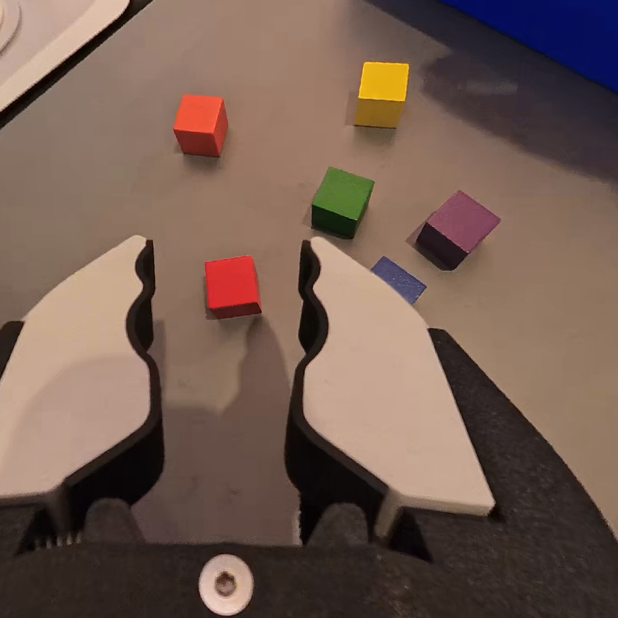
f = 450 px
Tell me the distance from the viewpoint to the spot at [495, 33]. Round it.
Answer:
29 cm
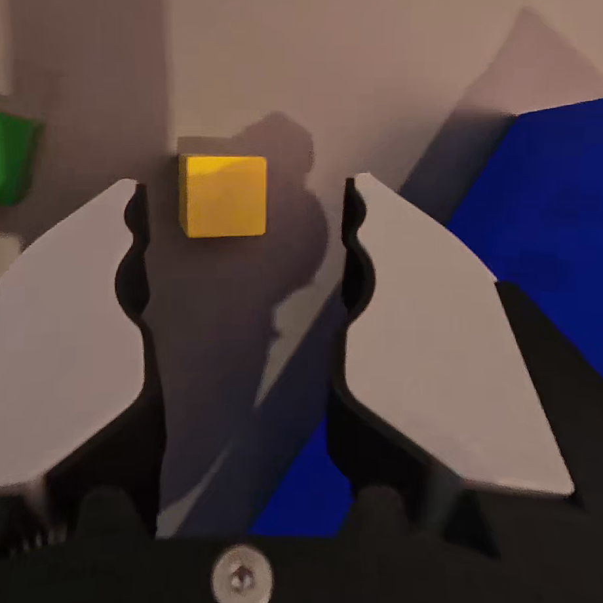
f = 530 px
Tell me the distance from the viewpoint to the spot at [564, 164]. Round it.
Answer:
17 cm
